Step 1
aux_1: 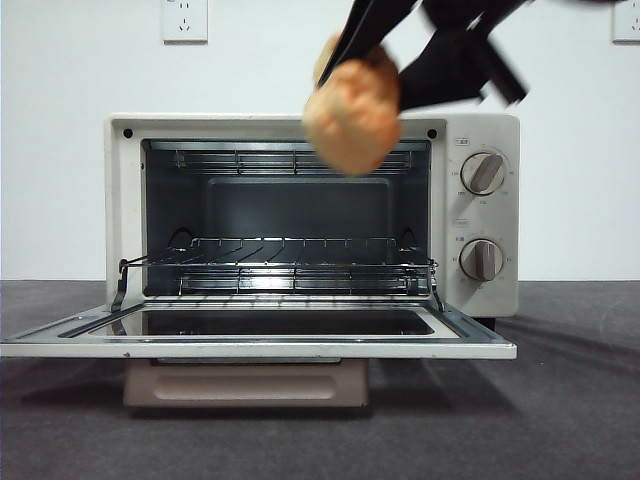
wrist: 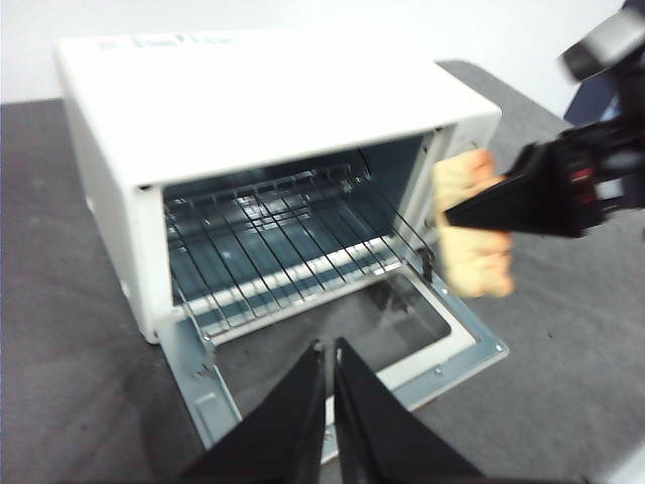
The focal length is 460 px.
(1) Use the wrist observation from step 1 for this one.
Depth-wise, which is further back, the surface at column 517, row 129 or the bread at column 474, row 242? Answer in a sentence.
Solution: The surface at column 517, row 129 is farther.
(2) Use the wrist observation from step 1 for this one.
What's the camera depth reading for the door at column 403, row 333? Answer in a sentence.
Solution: It's about 48.9 cm away.
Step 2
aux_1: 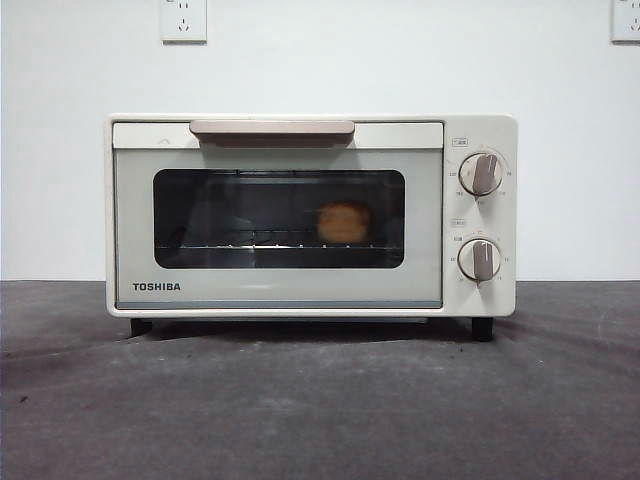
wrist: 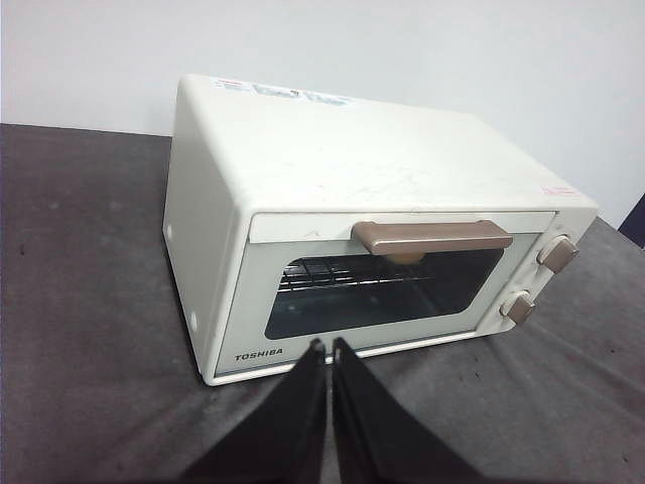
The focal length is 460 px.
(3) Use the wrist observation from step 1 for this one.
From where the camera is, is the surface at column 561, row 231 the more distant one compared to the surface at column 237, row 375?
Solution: Nope
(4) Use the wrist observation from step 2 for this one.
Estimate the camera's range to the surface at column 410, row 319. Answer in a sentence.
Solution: It's roughly 44.3 cm from the lens.
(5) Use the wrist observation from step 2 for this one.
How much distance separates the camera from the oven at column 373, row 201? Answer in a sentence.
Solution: The camera is 31.5 cm from the oven at column 373, row 201.
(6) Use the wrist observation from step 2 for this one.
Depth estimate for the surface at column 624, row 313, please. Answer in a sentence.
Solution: It's about 70.5 cm away.
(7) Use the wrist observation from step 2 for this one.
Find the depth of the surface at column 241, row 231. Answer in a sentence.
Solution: That's 28.0 cm.
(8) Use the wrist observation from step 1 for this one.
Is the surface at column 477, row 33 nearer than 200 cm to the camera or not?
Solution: Yep
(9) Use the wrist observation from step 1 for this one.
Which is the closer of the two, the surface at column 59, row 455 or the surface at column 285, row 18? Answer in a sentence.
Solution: The closer one is the surface at column 59, row 455.
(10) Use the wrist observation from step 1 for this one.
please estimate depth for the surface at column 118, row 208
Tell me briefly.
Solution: Estimated at 31.3 cm.
